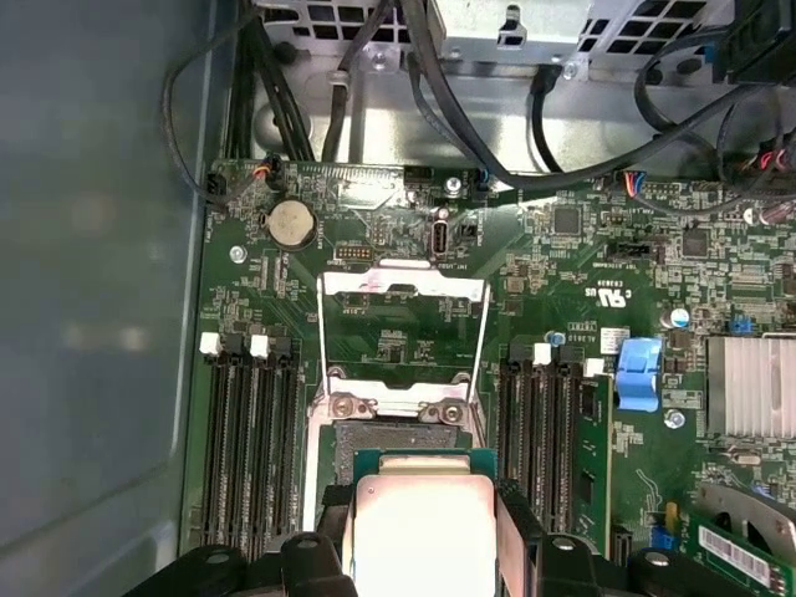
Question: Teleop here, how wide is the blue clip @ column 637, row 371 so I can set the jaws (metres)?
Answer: 0.017 m

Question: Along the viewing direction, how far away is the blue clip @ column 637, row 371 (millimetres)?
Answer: 211 mm

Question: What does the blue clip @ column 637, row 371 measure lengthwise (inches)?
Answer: 1.2 in

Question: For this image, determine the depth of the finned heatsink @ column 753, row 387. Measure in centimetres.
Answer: 20.5 cm

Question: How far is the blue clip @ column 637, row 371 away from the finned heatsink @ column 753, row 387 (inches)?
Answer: 1.9 in

